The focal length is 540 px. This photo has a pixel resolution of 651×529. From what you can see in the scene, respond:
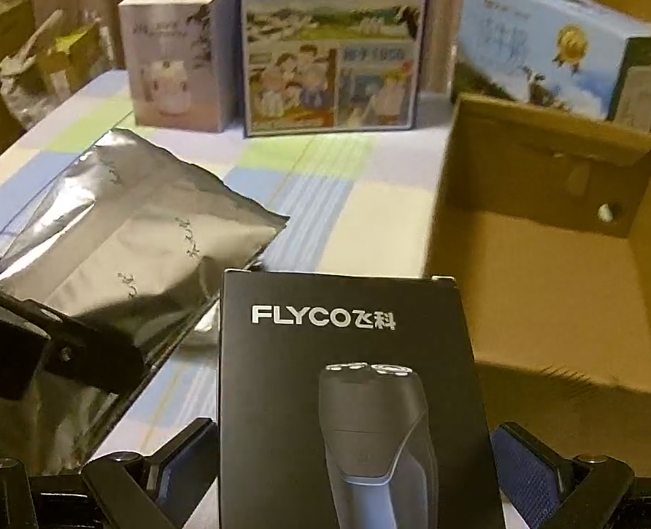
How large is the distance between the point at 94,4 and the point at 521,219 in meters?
1.718

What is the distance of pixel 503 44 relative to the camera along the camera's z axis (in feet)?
2.125

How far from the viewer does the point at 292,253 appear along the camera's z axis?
1.687 ft

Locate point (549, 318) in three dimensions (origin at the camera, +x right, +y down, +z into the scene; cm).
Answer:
(19.4, 4.5, 44.8)

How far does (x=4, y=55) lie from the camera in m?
1.213

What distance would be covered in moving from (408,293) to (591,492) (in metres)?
0.086

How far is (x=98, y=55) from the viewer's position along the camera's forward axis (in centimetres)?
125.1

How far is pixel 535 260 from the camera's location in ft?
1.663

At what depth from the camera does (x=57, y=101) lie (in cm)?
119.5

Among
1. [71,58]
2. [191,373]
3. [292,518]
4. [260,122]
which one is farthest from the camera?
[71,58]

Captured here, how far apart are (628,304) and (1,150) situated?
57.47 inches

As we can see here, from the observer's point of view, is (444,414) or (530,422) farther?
(530,422)

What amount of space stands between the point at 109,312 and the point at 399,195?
454 millimetres

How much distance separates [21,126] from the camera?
134.1 centimetres

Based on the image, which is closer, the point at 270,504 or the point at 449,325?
the point at 270,504

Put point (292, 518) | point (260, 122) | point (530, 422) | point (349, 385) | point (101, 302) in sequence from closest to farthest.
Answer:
1. point (292, 518)
2. point (349, 385)
3. point (101, 302)
4. point (530, 422)
5. point (260, 122)

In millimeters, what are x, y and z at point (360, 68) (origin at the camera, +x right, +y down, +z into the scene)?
(40, -241, 645)

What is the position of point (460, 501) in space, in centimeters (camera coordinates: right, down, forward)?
(3.2, 5.7, 12.1)

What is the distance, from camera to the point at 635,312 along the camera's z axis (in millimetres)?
451

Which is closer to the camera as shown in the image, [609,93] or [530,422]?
[530,422]

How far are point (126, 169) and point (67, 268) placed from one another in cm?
4.6

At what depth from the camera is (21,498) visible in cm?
6.9

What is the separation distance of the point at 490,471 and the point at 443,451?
0.045ft
